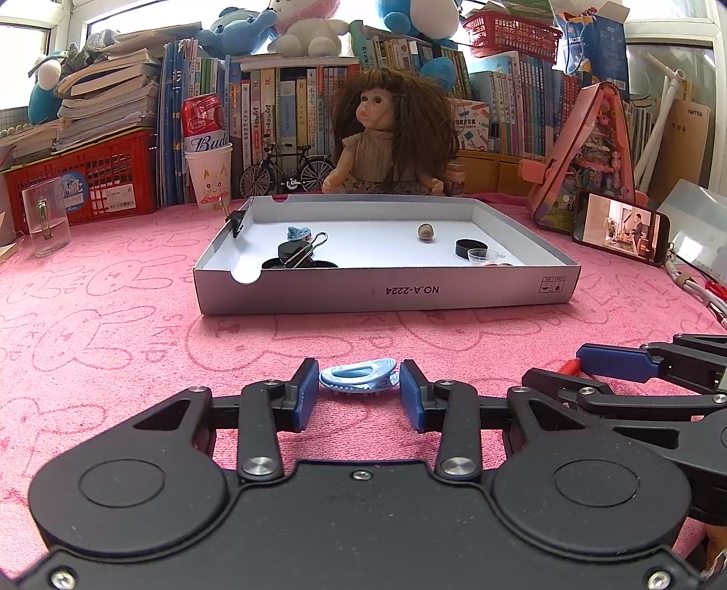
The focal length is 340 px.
What's the 3D distance the point at [252, 124] to the pink cloth @ [136, 318]? Round it. -> approximately 43 cm
What's the 3D distance the point at [462, 299] to the grey box @ [386, 293]? Round it. -> approximately 6 cm
What's the 3D distance the point at [430, 48] to the blue hair clip @ [357, 377]? Round it. -> approximately 65 cm
What's the 3D distance the point at [417, 55] to the point at [441, 18]? Round it. -> approximately 11 cm
What's the 3D distance the point at [494, 204] to the point at [82, 197]? Round it. -> approximately 77 cm
What's the depth of the point at [252, 124] in this frame? Round it. -> approximately 52 cm
